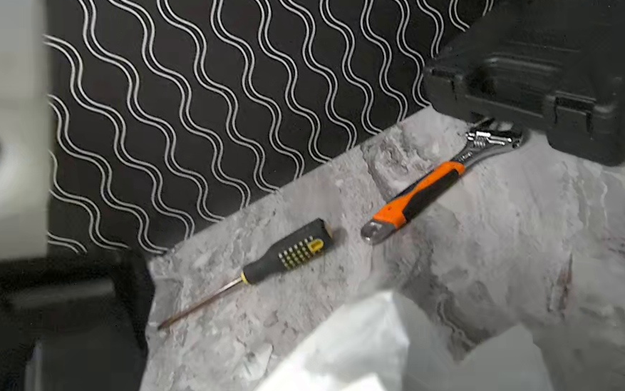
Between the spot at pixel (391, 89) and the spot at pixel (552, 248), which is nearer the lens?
the spot at pixel (552, 248)
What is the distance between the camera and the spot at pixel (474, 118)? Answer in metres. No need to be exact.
about 0.52 meters
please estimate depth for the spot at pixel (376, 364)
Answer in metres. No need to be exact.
about 0.10 meters
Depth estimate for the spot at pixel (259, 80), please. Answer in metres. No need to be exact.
about 0.58 meters
